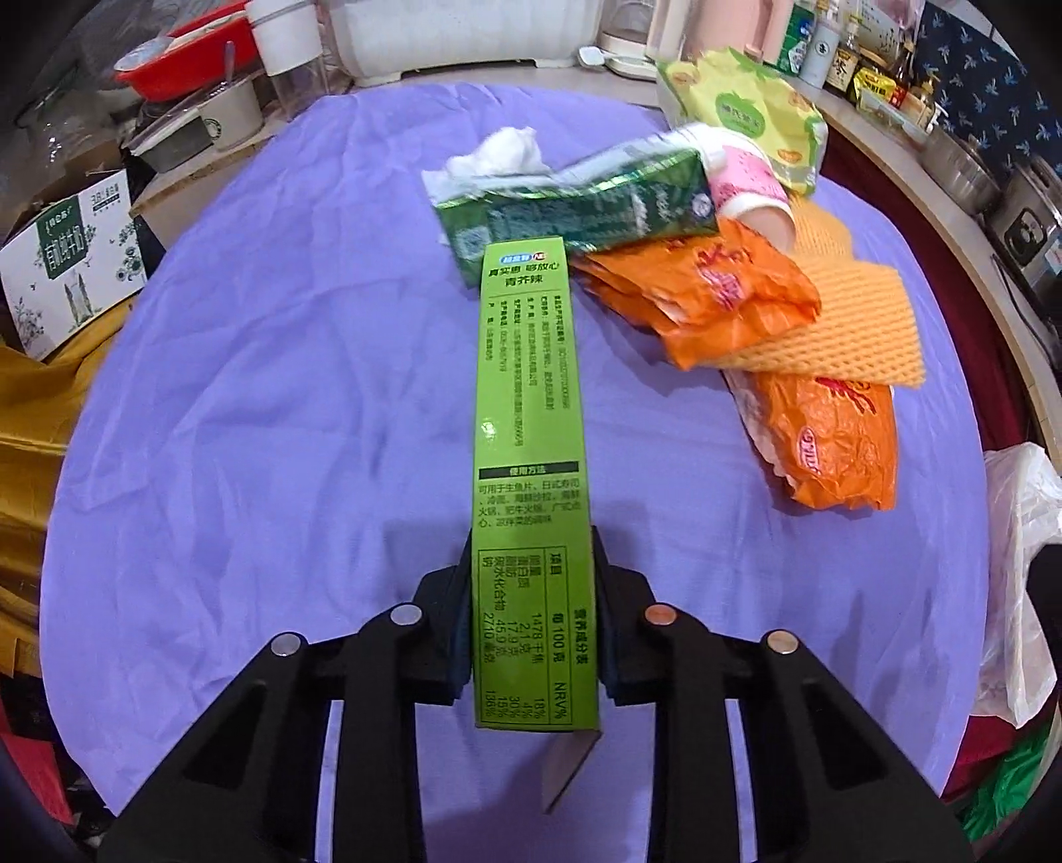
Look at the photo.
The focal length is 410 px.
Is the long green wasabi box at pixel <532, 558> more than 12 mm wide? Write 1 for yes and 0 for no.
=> 1
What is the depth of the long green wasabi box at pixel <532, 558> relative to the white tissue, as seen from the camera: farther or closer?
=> closer
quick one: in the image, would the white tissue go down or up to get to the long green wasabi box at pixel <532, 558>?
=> down
